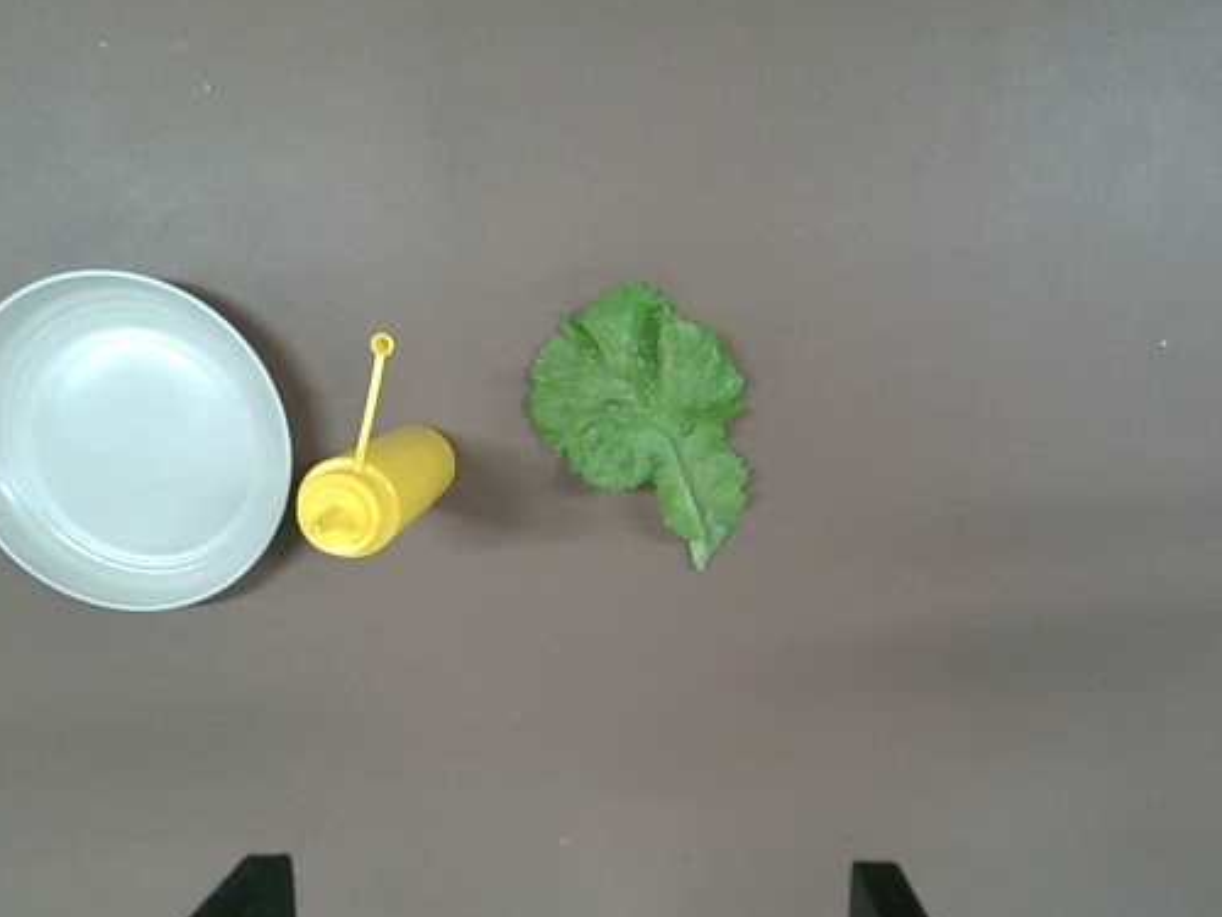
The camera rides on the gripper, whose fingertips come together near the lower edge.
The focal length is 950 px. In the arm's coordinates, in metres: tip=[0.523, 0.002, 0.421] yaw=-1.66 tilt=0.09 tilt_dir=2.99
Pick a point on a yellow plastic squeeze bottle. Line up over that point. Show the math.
Yellow plastic squeeze bottle: pixel (358, 497)
Going straight down, the gripper lands at: (622, 495)
Gap right in the image ≈ -0.116 m
Gap up in the image ≈ 0.025 m
Image right, in the arm's axes = (cos(yaw), sin(yaw)) = (cos(-1.66), sin(-1.66)) = (-0.089, -0.996)
Image up, in the arm's axes = (-sin(yaw), cos(yaw)) = (0.996, -0.089)
Move = gap right × image right + gap up × image up = -0.116 × (-0.089, -0.996) + 0.025 × (0.996, -0.089) = (0.035, 0.113) m
Target = tip + move = (0.523, 0.002) + (0.035, 0.113) = (0.558, 0.115) m
Length of the move = √(0.035² + 0.113²) = 0.118 m
Lined up before the move (within 0.02 m)? 0.118 ≥ 0.02, so no
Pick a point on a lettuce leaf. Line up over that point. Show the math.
Lettuce leaf: pixel (634, 387)
Going straight down, the gripper lands at: (622, 495)
Gap right in the image ≈ 0.008 m
Gap up in the image ≈ 0.066 m
Image right, in the arm's axes = (cos(yaw), sin(yaw)) = (cos(-1.66), sin(-1.66)) = (-0.089, -0.996)
Image up, in the arm's axes = (-sin(yaw), cos(yaw)) = (0.996, -0.089)
Move = gap right × image right + gap up × image up = 0.008 × (-0.089, -0.996) + 0.066 × (0.996, -0.089) = (0.065, -0.014) m
Target = tip + move = (0.523, 0.002) + (0.065, -0.014) = (0.588, -0.012) m
Length of the move = √(0.065² + (-0.014)²) = 0.066 m
Lined up before the move (within 0.02 m)? 0.066 ≥ 0.02, so no
